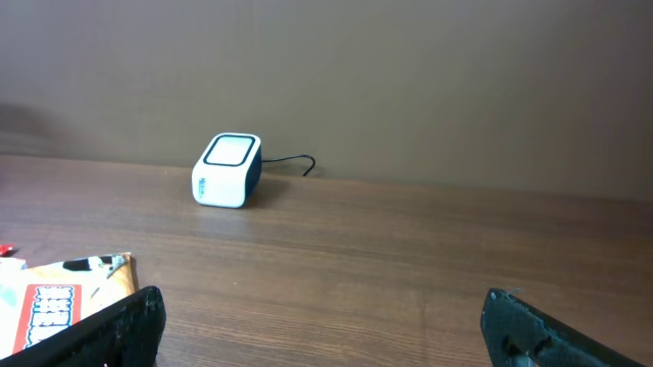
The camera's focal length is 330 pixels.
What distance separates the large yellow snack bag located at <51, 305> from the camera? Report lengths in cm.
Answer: The camera is 29.0 cm from the large yellow snack bag located at <51, 305>.
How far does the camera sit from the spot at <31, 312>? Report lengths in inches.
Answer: 10.9 in or so.
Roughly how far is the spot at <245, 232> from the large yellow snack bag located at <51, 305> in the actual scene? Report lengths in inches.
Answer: Somewhere around 8.7 in.
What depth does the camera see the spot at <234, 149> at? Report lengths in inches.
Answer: 21.7 in or so.
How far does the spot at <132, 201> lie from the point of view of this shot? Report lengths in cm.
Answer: Roughly 54.3 cm.
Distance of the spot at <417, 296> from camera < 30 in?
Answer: Yes.
